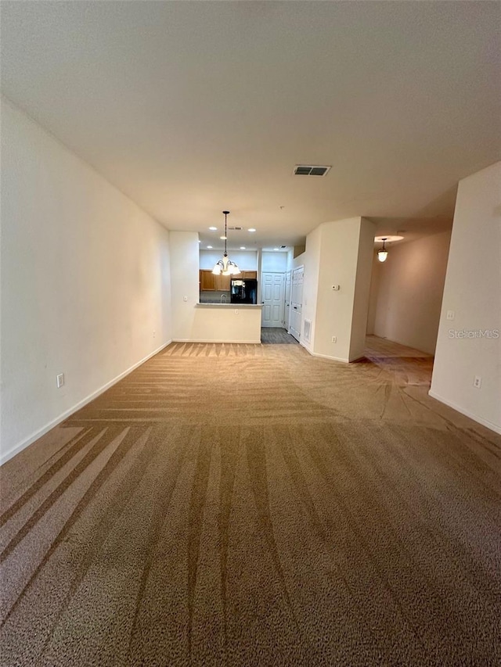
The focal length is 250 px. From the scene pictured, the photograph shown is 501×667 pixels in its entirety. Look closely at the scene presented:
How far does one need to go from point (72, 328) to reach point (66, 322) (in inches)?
4.1

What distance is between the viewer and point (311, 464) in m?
2.06

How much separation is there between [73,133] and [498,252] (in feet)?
14.1

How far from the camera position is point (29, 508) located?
61.9 inches

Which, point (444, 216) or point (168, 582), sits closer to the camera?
point (168, 582)

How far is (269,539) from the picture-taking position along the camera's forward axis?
1.43m

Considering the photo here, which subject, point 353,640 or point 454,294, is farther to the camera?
point 454,294

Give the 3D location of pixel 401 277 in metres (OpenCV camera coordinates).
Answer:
(4.14, -1.52, 6.89)

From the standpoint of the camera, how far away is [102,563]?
4.20 ft

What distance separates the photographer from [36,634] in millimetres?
1016

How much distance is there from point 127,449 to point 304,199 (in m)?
3.82

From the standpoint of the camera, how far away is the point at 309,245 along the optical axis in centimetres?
601

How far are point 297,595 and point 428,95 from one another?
3.04 metres

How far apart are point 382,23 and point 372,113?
2.21 ft

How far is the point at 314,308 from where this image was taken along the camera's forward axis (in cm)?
553

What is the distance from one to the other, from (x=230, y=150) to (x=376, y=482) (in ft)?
10.3

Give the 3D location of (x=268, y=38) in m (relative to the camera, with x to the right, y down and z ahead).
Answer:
(0.10, -1.60, 1.37)

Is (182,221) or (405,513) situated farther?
(182,221)

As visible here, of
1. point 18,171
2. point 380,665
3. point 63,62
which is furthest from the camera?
point 18,171

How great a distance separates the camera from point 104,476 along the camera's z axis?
6.09 feet

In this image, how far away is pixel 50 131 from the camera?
2.24m

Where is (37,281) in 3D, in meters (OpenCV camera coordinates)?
(-1.84, -0.45, 2.18)

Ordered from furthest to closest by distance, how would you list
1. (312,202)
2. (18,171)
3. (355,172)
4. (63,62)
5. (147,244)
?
(147,244) > (312,202) > (355,172) > (18,171) > (63,62)
